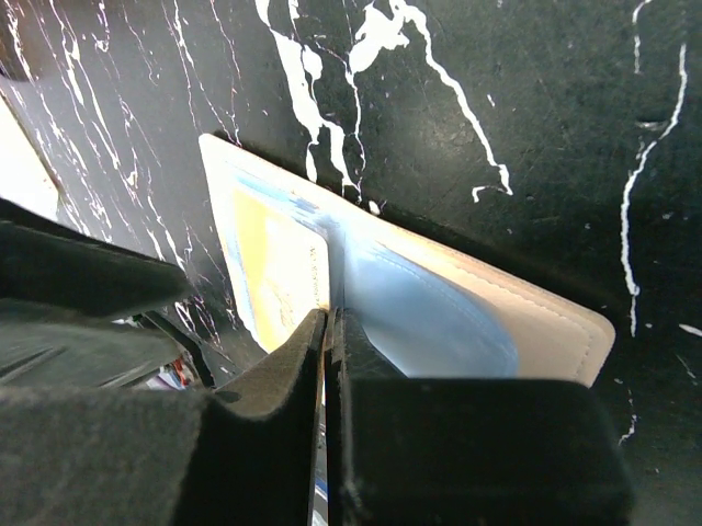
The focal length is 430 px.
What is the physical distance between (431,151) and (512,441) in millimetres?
83

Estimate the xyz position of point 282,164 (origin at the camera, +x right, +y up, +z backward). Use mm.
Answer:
(-24, 35, -148)

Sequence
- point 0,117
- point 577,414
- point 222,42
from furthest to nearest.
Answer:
point 0,117
point 222,42
point 577,414

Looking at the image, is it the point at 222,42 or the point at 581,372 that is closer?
the point at 581,372

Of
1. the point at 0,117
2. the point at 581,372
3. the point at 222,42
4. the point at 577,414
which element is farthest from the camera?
the point at 0,117

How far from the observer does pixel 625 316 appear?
88mm

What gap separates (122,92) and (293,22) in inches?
5.78

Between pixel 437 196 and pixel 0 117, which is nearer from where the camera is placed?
pixel 437 196

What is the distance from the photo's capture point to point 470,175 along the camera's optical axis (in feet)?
0.32

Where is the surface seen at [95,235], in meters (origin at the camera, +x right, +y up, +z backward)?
(-0.261, 0.033, -0.437)

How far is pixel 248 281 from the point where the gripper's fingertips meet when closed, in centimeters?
5.8

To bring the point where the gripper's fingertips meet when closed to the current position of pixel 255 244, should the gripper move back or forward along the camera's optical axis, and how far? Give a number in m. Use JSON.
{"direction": "forward", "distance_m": 0.022}

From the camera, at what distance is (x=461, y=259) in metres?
0.11

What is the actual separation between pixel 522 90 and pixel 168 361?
5.50 inches

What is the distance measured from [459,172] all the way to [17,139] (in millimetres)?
560

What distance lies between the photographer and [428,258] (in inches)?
4.49

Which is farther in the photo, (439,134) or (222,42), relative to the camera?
(222,42)

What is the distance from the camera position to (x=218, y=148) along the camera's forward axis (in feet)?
0.56

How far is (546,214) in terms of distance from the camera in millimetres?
90

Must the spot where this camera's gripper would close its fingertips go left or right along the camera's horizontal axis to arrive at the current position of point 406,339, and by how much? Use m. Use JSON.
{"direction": "right", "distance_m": 0.025}

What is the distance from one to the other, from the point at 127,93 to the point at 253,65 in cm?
11.6

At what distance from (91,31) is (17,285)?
0.428ft

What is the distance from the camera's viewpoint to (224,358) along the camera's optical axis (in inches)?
12.52

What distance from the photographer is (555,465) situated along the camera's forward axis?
0.03 meters

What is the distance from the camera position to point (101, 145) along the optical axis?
28.3 cm

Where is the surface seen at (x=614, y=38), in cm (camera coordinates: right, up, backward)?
(4.2, 3.6, -6.8)

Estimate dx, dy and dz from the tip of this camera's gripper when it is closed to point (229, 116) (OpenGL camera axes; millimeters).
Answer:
(-37, 72, -8)
